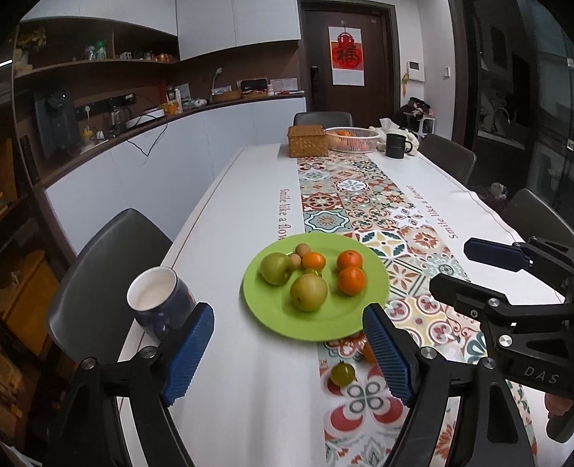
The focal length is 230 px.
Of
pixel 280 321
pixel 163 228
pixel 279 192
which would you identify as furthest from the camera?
pixel 163 228

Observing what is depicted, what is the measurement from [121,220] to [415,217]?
670mm

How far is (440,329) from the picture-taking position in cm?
25.4

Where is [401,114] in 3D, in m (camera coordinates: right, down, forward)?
(1.126, -1.195, 1.900)

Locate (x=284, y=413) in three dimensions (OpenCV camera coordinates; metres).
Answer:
(-0.003, 0.195, 0.198)

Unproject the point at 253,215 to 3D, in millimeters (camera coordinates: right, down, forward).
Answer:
(-78, -43, 548)

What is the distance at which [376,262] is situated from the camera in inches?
13.95

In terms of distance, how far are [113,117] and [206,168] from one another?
36.95 inches

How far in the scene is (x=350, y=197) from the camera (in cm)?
58.6

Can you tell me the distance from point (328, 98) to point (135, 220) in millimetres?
2228

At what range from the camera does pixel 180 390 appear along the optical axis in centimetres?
6.7

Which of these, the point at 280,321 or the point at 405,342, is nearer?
the point at 405,342

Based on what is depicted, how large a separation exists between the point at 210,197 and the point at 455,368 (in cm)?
69.7

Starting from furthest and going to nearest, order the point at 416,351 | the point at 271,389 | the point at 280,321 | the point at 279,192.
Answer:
1. the point at 279,192
2. the point at 280,321
3. the point at 271,389
4. the point at 416,351

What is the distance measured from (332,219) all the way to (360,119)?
2.148 meters

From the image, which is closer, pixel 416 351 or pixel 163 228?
pixel 416 351

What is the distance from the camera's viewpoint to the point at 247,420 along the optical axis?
0.192 meters

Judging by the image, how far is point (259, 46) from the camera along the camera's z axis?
1508 millimetres

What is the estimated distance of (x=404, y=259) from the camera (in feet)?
1.251

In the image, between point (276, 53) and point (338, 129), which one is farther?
point (276, 53)

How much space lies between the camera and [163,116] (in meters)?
1.190

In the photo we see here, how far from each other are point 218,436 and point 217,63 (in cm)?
243.0

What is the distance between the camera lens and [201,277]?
1.273 feet
